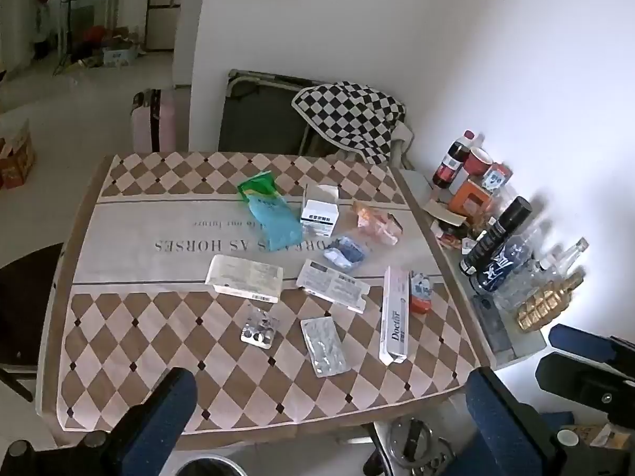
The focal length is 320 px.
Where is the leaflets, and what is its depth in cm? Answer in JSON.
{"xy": [244, 275], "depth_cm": 61.8}
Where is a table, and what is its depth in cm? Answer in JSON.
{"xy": [80, 338], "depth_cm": 44.7}
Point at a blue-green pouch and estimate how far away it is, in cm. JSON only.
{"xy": [275, 219], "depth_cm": 70.9}
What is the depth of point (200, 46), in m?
0.955
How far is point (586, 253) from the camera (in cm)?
60.9
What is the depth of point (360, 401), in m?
0.542
